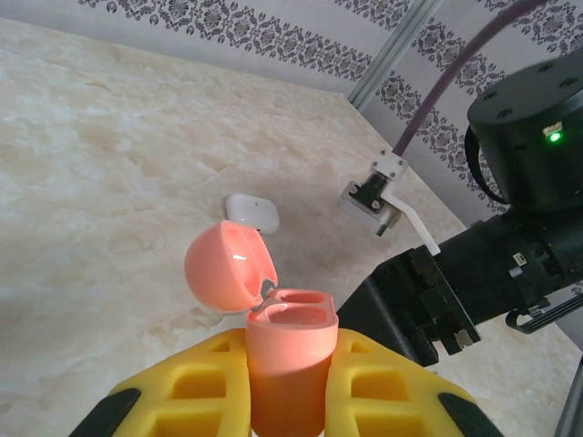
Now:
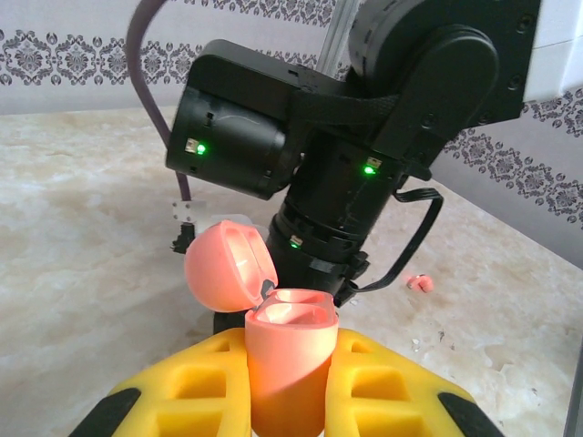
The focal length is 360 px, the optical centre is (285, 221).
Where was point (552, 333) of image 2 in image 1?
[535, 399]
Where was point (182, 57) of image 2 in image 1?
[243, 21]
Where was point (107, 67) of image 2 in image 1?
[166, 9]
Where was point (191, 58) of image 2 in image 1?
[252, 25]
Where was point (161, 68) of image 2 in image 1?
[219, 26]
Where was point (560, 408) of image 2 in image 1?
out of view
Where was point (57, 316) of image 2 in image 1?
[66, 258]
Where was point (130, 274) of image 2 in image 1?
[147, 233]
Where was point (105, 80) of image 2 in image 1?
[160, 22]
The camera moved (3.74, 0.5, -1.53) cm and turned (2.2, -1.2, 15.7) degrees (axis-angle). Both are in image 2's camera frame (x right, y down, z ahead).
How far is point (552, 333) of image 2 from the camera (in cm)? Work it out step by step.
Same point in image 1: (535, 399)
Lens distortion: small
Without the rotation = (535, 399) rotated by (-2.2, 1.2, -15.7) degrees = (593, 341)
Parallax in x = 593 - 552 = 41 px
Pixels from centre = 593 - 285 = 308 px
Depth = (focal length · move right - pixels from centre · move ahead) / parallax = (360 · 3.74 - 308 · (-1.53)) / 41 = (1346.4 - (-471.24)) / 41 = 1817.64 / 41 = 44.3 cm
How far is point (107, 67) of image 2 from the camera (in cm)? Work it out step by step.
Same point in image 1: (166, 9)
Lens distortion: small
Without the rotation = (166, 9) rotated by (-2.2, 1.2, -15.7) degrees = (127, 66)
Parallax in x = 127 - 107 = 20 px
Pixels from centre = 127 - 285 = -158 px
Depth = (focal length · move right - pixels from centre · move ahead) / parallax = (360 · 3.74 - (-158) · (-1.53)) / 20 = (1346.4 - 241.74) / 20 = 1104.66 / 20 = 55.2 cm
